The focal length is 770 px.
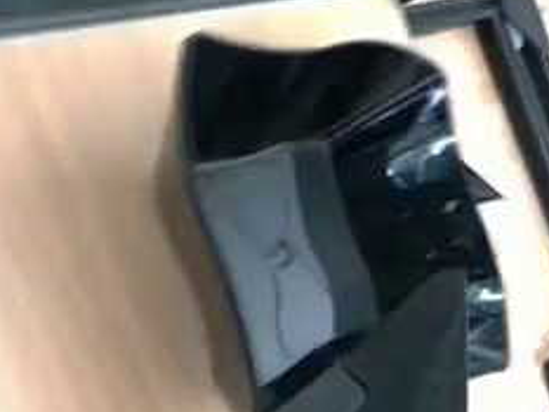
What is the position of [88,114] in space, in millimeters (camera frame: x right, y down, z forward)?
(-38, -20, 178)

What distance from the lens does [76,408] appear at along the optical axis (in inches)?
6.35

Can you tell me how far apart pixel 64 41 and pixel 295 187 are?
63mm

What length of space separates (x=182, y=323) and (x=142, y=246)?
0.063 feet

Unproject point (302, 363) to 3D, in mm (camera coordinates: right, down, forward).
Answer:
(7, 38, 187)

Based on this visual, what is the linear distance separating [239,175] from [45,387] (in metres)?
0.061

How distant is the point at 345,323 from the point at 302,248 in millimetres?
23

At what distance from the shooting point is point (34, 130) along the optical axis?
0.556 ft

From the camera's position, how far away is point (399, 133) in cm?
20.7

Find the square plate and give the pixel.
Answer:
[312,220]

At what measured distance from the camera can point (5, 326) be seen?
0.157 metres

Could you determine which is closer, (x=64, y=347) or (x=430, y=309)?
(x=430, y=309)

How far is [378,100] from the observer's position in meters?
0.198

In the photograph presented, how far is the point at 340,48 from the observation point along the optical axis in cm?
18.2

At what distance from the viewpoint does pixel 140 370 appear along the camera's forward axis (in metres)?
0.171

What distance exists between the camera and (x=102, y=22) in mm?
180

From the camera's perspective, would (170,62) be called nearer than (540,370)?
Yes

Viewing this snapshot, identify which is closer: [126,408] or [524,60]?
[126,408]
